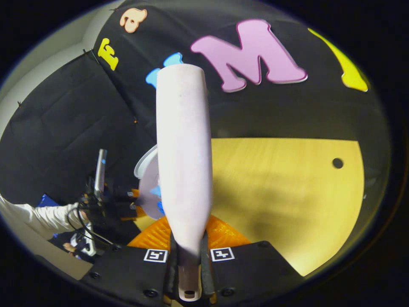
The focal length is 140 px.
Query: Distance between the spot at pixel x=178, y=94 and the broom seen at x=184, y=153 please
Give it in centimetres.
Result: 4.5 cm
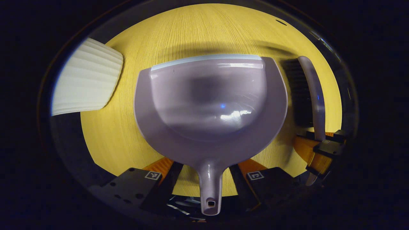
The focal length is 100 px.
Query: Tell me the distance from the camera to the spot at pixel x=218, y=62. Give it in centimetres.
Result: 11.2 cm
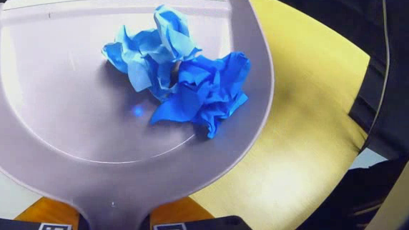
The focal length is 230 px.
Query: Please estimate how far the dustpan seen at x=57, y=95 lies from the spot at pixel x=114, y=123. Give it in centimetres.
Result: 4.3 cm
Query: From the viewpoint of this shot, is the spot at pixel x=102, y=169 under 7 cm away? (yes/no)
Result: no
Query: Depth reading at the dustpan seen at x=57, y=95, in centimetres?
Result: 11.9 cm
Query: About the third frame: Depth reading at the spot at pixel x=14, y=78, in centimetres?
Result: 10.6 cm
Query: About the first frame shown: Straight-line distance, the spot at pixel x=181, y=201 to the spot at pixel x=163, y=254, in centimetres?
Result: 4.1 cm
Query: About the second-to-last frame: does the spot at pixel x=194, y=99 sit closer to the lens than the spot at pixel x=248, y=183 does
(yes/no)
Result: no
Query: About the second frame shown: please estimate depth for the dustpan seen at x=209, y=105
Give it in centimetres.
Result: 12.4 cm
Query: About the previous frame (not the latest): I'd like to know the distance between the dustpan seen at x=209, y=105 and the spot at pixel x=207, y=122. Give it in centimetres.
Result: 2.4 cm
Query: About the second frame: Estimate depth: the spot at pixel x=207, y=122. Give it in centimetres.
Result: 12.6 cm
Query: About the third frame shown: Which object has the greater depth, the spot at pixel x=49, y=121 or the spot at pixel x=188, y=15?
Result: the spot at pixel x=188, y=15
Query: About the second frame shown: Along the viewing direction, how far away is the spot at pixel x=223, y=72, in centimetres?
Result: 11.4 cm
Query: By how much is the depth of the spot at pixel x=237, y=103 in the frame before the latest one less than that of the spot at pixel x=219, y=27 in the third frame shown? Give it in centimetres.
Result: 3.9 cm
